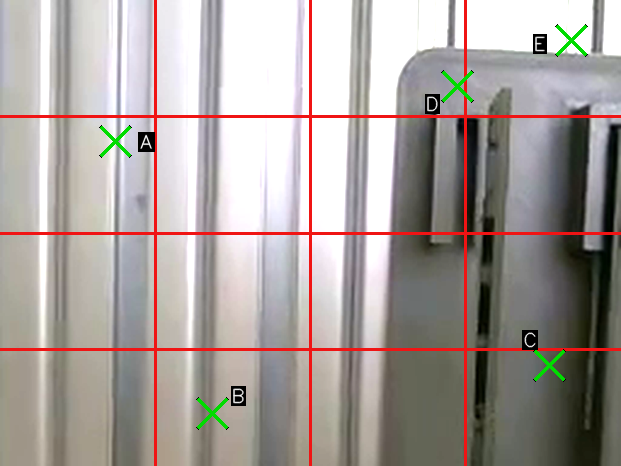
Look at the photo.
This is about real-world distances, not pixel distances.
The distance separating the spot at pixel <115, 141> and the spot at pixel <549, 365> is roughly one hundred twenty-nine millimetres.
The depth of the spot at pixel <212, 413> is two hundred sixty millimetres.
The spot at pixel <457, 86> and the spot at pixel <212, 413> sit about one hundred nine millimetres from each other.
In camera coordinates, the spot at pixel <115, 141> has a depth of two hundred sixty-two millimetres.
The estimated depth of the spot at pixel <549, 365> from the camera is two hundred forty-four millimetres.
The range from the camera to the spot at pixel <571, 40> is two hundred fifty-one millimetres.
